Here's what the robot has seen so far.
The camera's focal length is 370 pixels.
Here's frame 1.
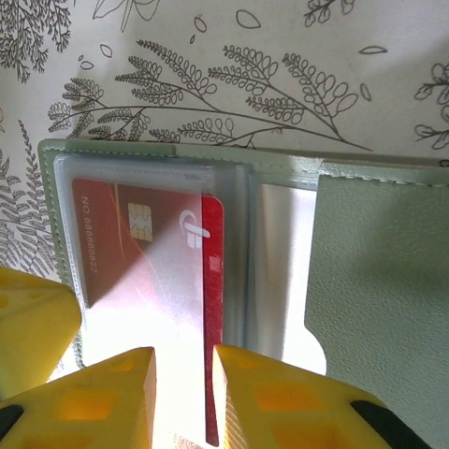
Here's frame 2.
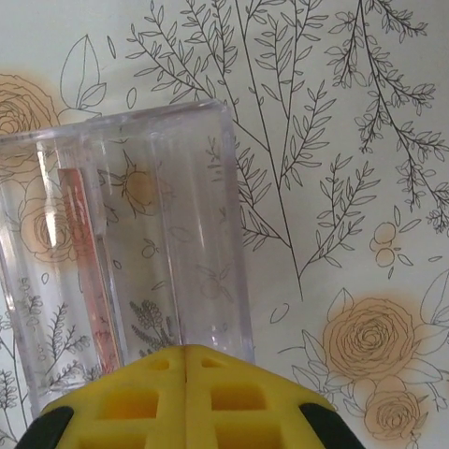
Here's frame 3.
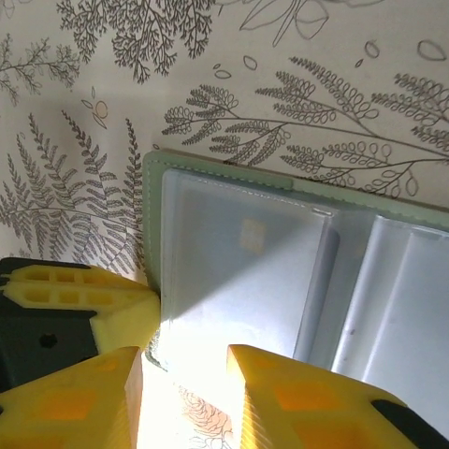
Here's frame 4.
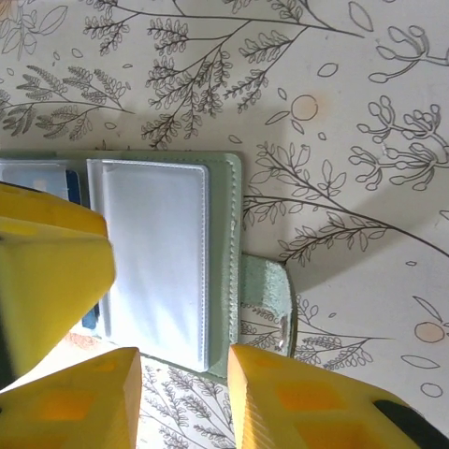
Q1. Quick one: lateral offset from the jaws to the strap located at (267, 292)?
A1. From here, 3.5 cm to the right.

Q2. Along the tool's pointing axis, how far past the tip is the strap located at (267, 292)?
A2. Roughly 5.6 cm ahead of the tips.

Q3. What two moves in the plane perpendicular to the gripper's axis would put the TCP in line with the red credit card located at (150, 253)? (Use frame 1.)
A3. That's 1.0 cm to the left and 1.7 cm up.

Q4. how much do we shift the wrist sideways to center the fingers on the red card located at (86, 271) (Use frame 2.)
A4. 3.8 cm to the left, roughly.

